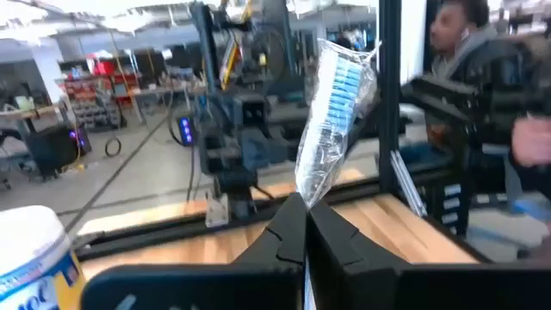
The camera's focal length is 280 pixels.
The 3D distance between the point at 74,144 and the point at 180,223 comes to 406.5 centimetres.
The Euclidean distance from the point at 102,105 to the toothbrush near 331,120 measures 498.5 centimetres.
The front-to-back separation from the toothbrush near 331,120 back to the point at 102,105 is 411.3 centimetres.
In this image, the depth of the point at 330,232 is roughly 7.4 centimetres.
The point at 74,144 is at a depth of 377.9 centimetres.
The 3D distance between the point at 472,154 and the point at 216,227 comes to 65.9 centimetres.
